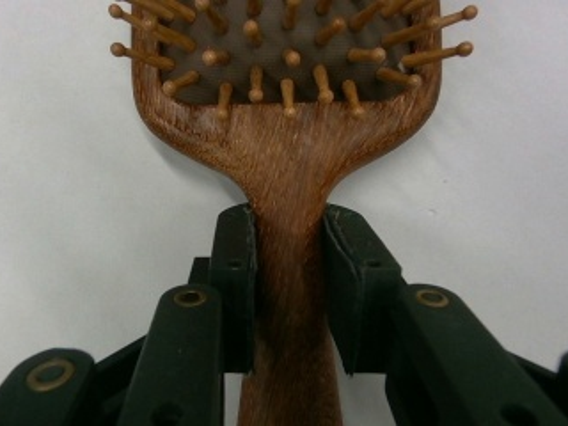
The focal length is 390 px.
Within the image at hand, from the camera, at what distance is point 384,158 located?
0.116m

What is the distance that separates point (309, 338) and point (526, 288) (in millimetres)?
69

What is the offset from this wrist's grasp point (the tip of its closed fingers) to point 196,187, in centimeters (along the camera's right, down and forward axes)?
(-2.6, -1.6, 0.1)

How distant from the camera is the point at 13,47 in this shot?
0.115 m

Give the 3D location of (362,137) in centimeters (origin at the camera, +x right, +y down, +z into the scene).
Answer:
(1.8, -1.7, 8.9)

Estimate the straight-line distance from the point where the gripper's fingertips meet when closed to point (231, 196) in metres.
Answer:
0.020

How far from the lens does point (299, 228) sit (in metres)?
0.087

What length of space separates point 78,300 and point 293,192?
0.238ft

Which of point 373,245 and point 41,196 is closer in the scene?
point 373,245

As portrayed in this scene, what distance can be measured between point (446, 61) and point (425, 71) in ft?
0.125

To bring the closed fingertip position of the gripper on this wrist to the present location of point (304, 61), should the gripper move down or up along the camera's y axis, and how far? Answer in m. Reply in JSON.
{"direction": "up", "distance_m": 0.042}

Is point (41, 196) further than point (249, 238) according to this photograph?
Yes

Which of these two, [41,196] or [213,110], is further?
[41,196]

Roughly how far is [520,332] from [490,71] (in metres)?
0.076

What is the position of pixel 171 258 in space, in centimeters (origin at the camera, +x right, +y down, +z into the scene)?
(-3.3, 1.3, 11.1)

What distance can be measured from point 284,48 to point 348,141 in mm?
25

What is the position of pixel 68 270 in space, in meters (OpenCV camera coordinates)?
(-0.064, 0.017, 0.109)

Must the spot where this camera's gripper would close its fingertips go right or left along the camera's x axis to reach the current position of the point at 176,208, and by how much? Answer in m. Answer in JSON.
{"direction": "left", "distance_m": 0.031}

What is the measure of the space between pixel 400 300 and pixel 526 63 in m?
0.095

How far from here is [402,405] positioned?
6.9 centimetres

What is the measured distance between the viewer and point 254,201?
0.088 metres

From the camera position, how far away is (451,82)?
0.392 feet

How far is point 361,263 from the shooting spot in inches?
2.81

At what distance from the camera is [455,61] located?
120 millimetres

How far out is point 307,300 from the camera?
0.086 m
